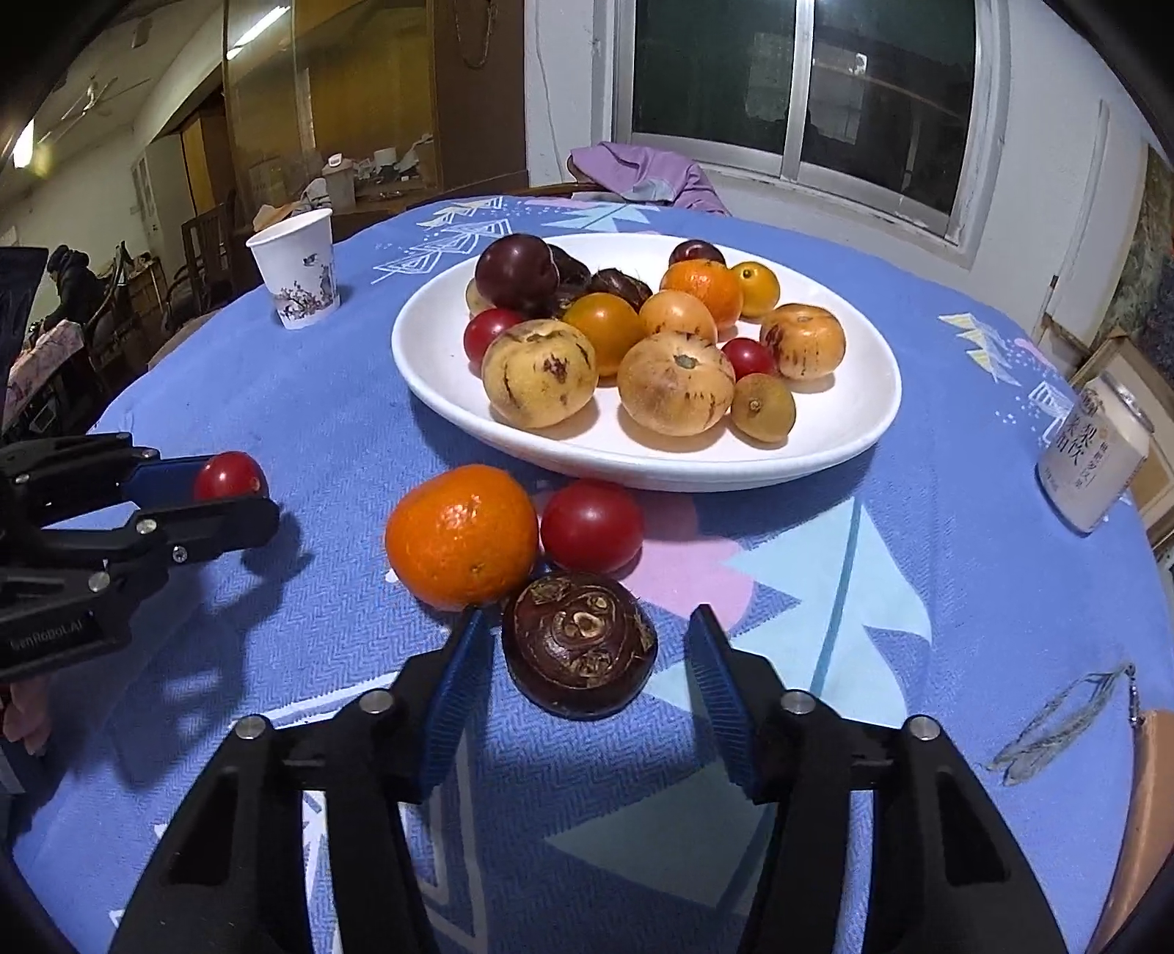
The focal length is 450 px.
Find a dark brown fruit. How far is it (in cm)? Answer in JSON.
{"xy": [577, 637], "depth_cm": 11.0}
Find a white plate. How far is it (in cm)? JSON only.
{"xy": [841, 419], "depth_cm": 18.2}
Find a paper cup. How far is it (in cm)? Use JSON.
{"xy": [295, 249], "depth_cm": 23.6}
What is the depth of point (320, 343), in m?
0.26
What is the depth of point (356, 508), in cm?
16.6
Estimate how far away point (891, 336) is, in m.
0.28
